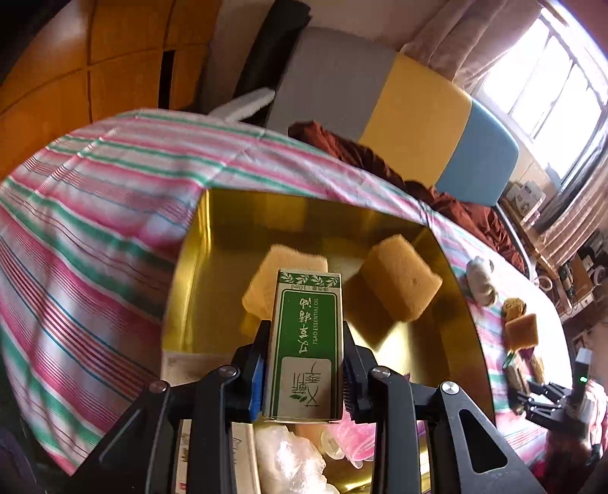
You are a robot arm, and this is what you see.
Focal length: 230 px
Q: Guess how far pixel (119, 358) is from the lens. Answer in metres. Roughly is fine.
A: 0.13 metres
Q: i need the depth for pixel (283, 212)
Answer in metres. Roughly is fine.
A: 0.24 metres
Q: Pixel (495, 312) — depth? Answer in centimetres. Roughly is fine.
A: 31 centimetres
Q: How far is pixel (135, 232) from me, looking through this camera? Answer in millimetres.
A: 206 millimetres
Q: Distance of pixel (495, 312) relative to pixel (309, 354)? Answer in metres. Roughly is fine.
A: 0.41 metres
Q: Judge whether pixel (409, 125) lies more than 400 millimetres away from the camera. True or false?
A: true
